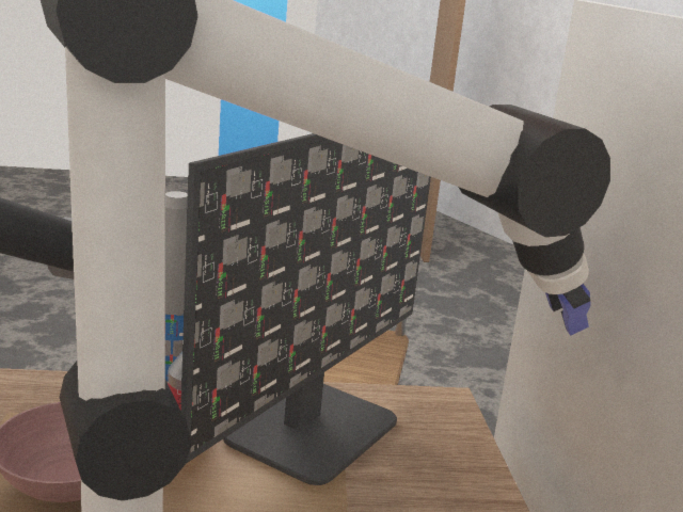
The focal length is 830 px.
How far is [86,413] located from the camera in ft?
2.382

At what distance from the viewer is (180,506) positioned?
980 mm

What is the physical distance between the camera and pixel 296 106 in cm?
68.9

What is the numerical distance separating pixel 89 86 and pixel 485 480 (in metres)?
0.734

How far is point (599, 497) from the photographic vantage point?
0.991 m

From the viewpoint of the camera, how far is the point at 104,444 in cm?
72.0

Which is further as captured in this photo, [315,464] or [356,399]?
[356,399]

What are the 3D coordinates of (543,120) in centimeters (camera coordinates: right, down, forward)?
(18.7, -12.6, 78.1)

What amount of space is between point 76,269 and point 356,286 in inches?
20.36

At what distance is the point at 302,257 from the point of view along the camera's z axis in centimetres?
101.1

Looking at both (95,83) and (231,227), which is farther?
(231,227)

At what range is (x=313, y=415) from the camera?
3.832 ft

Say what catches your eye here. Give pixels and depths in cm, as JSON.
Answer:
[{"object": "monitor", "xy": [294, 297], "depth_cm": 101.7}]

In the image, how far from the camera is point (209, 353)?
894 mm

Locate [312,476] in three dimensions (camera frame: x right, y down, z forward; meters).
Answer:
(-0.037, 0.277, 1.048)

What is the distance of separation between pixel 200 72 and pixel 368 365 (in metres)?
1.659

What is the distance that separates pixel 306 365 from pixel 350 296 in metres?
0.120

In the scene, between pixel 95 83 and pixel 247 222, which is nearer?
pixel 95 83
